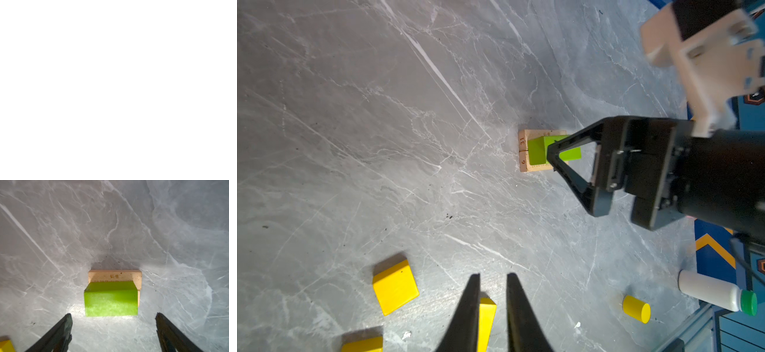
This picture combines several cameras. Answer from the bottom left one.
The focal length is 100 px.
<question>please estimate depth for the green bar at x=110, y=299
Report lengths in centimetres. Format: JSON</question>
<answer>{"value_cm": 10.7}</answer>
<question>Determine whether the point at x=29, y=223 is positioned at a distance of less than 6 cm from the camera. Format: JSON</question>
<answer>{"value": false}</answer>
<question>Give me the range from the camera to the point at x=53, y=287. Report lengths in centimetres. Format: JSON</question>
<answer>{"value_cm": 15.3}</answer>
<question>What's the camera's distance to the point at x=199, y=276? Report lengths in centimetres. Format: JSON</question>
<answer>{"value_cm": 15.0}</answer>
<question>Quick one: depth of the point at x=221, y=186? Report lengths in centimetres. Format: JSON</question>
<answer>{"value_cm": 12.8}</answer>
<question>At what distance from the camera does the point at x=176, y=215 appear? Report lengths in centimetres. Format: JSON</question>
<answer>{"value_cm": 13.4}</answer>
